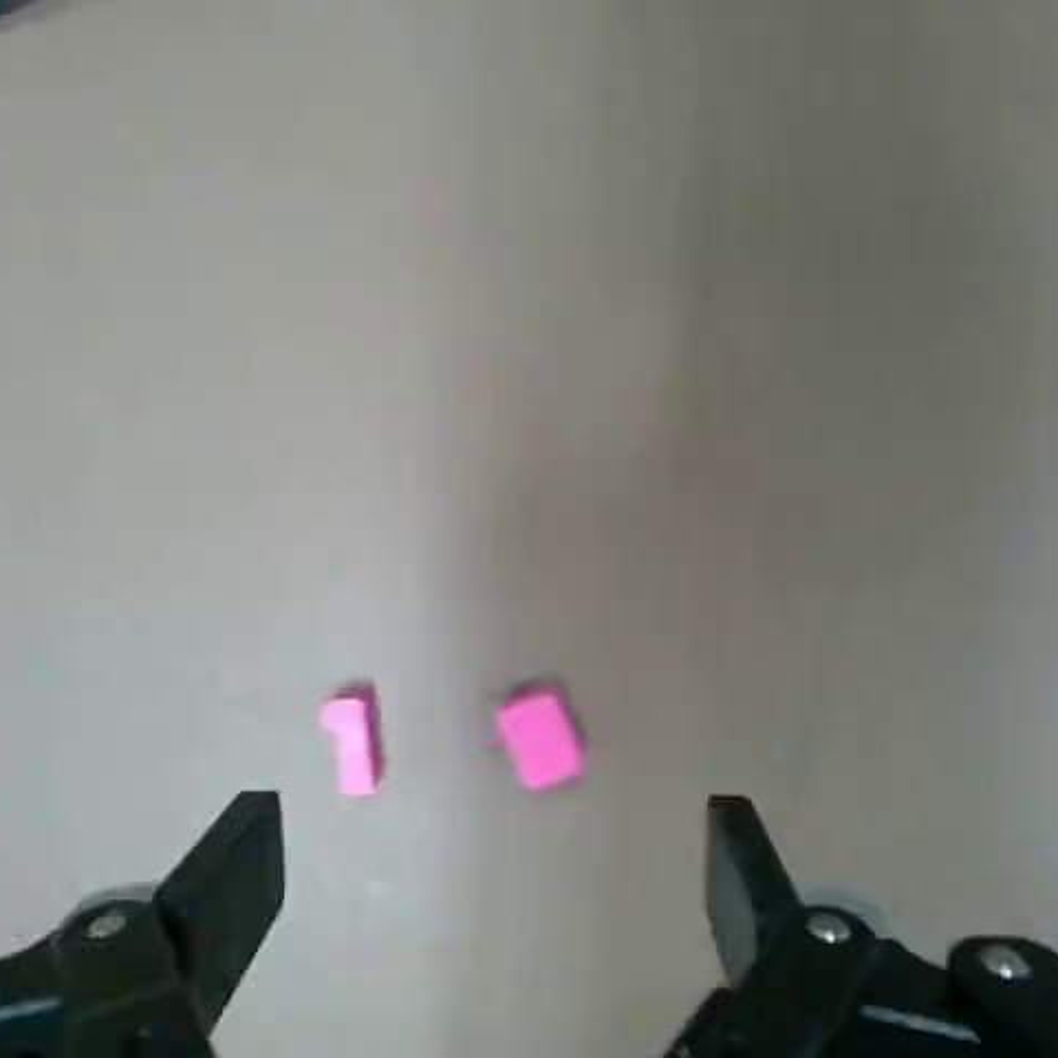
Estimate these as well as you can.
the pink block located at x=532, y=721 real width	2.5cm
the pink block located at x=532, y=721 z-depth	31.7cm
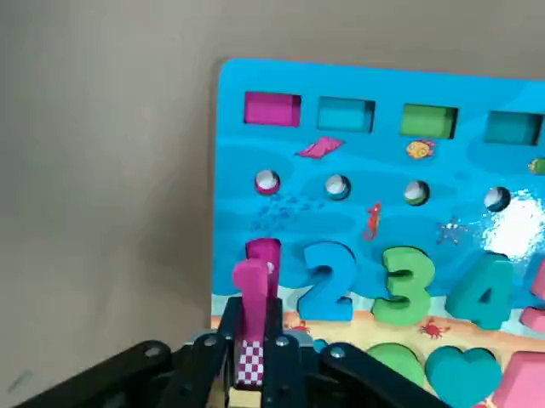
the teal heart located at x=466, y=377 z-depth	16.6cm
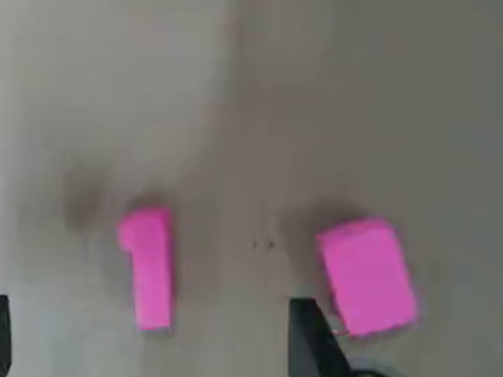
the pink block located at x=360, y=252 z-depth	17.2cm
